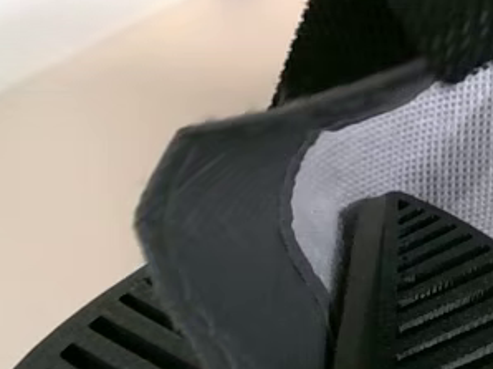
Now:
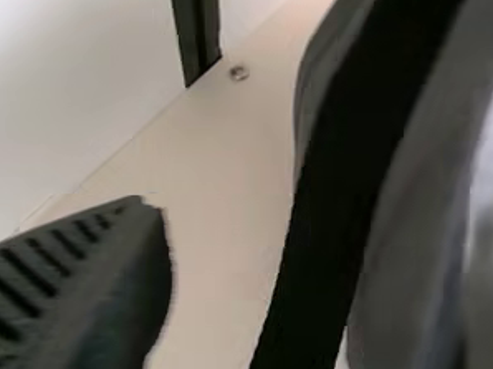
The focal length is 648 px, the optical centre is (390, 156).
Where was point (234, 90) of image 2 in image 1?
out of view
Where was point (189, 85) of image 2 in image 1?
out of view
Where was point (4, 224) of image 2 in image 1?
[61, 43]
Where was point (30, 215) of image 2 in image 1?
[81, 45]
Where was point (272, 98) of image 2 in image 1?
[279, 6]
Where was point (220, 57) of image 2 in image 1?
out of view
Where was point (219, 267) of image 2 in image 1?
[208, 113]
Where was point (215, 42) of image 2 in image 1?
out of view
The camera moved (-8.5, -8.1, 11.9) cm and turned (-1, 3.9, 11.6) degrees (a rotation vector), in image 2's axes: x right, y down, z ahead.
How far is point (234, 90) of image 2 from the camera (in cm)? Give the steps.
In image 1: out of view, so can't triangulate
Depth by eye ≈ 47.7 cm
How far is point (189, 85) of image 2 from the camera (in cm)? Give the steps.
In image 1: out of view, so can't triangulate
Depth by eye ≈ 47.2 cm
